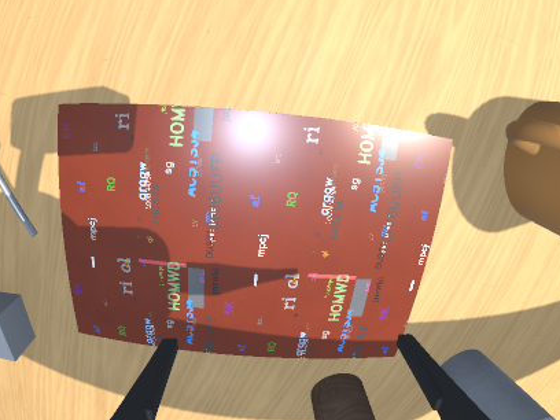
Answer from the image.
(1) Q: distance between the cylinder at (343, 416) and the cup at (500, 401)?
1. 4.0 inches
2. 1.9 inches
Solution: 1
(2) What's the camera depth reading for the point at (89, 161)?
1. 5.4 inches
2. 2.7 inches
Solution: 1
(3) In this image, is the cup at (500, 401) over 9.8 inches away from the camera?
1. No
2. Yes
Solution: 1
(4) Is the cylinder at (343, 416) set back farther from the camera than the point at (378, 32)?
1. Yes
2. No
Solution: 1
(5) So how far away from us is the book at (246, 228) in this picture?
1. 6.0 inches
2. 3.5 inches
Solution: 1
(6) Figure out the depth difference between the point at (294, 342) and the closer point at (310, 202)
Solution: 0.9 inches.
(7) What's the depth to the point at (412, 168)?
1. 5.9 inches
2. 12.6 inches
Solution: 1
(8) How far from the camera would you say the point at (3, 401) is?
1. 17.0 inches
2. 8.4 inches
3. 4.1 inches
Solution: 2
